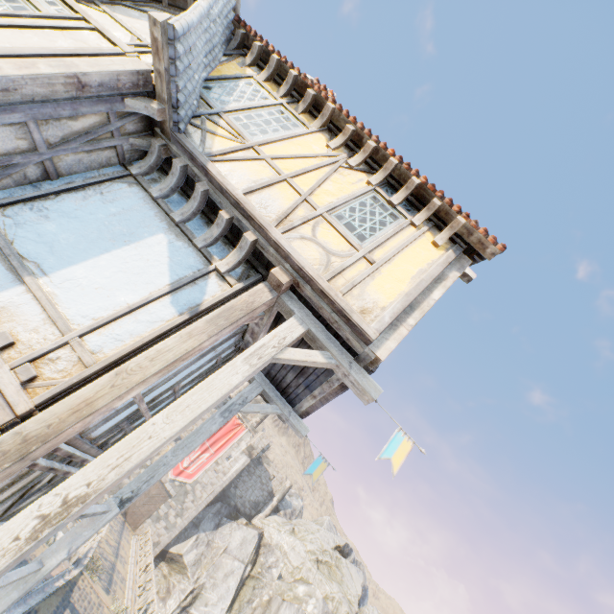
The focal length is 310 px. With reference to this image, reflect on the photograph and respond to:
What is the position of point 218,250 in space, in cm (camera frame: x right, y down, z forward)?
(-125, -79, 432)

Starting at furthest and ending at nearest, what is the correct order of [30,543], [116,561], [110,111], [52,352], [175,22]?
[116,561]
[110,111]
[175,22]
[52,352]
[30,543]

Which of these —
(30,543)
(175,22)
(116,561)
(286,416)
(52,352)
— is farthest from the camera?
(116,561)

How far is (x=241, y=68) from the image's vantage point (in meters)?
5.98

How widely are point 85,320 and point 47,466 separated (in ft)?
5.05

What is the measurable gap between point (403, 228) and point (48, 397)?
16.4ft

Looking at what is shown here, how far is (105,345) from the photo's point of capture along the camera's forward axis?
3.23 m

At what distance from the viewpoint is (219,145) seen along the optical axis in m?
4.58

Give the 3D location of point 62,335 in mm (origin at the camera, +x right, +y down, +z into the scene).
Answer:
(-2478, 287, 3115)

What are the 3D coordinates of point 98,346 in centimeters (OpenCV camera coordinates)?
(-217, 41, 320)

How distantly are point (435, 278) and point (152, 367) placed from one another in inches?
155

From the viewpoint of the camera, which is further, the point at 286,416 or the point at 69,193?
the point at 286,416

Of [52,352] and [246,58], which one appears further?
[246,58]

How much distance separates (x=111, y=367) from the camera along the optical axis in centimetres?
316

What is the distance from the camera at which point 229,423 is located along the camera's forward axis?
116 feet

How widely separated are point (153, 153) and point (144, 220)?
42.9 inches

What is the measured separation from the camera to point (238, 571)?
29844mm

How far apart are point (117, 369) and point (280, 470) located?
251ft

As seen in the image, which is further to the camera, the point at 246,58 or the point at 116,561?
the point at 116,561

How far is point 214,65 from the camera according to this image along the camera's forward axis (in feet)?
18.0

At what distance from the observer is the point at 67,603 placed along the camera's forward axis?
11.9m

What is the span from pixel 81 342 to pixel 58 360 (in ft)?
0.79

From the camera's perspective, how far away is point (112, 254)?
3773 millimetres
